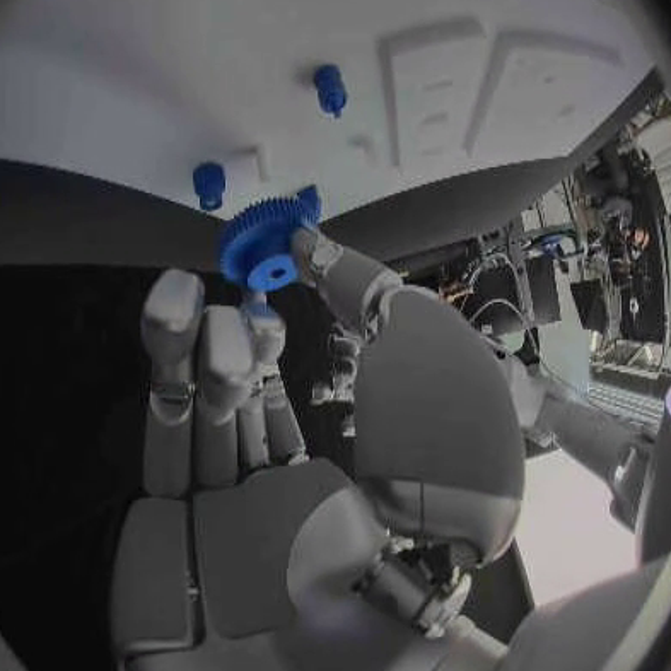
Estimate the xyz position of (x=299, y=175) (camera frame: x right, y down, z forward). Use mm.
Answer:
(-27, -102, 164)

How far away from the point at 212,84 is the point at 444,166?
0.203 m

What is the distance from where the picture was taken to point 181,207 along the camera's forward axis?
0.502 feet

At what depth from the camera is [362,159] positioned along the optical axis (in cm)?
16.4

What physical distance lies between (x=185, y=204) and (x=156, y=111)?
86mm

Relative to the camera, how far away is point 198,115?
0.081m

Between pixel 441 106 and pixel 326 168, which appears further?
pixel 326 168

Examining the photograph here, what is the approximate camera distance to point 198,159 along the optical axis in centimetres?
10.9

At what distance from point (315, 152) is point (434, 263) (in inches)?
62.14

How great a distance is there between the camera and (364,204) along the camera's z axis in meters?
0.248

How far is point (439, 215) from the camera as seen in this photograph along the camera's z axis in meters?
0.351

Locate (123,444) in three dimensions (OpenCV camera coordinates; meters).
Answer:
(-0.440, 0.192, 0.334)

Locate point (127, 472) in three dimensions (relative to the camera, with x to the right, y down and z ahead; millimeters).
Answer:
(-435, 242, 329)

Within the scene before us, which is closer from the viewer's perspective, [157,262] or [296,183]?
[296,183]

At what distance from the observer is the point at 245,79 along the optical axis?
73 millimetres

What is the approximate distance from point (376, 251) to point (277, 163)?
0.393 metres

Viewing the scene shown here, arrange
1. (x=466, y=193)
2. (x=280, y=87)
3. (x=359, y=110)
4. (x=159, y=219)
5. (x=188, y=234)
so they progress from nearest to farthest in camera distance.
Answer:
(x=280, y=87), (x=359, y=110), (x=159, y=219), (x=188, y=234), (x=466, y=193)

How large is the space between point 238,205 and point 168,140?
0.093 m

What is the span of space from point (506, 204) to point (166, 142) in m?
0.481

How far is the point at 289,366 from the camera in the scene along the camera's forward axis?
106.3 centimetres

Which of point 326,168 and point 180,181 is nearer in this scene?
point 180,181

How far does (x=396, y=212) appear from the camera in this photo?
30.7cm

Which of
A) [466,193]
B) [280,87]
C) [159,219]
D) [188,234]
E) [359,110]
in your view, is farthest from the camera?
[466,193]
